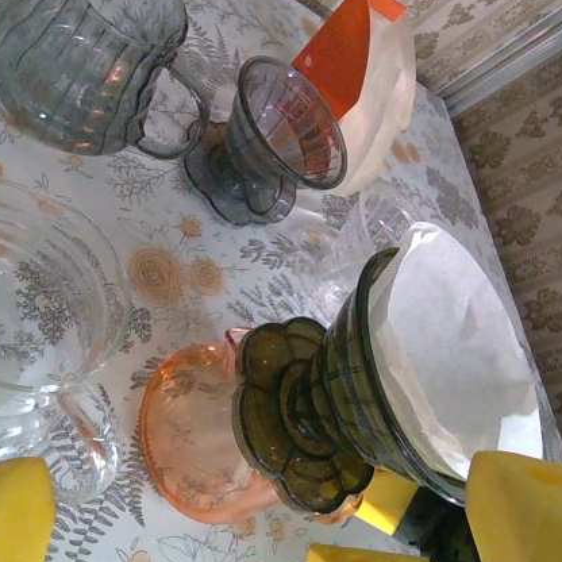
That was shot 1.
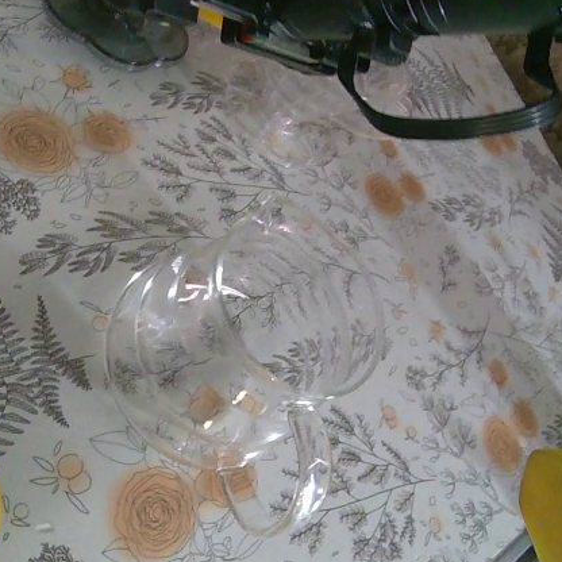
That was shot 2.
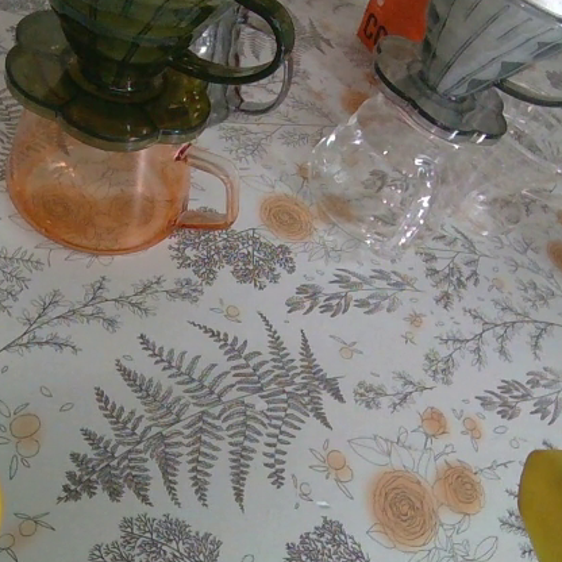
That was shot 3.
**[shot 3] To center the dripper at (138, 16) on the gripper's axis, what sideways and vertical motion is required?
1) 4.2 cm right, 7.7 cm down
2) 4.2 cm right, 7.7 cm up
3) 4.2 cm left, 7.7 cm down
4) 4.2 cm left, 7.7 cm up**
4

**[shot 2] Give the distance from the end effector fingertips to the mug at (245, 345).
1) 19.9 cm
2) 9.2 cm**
1

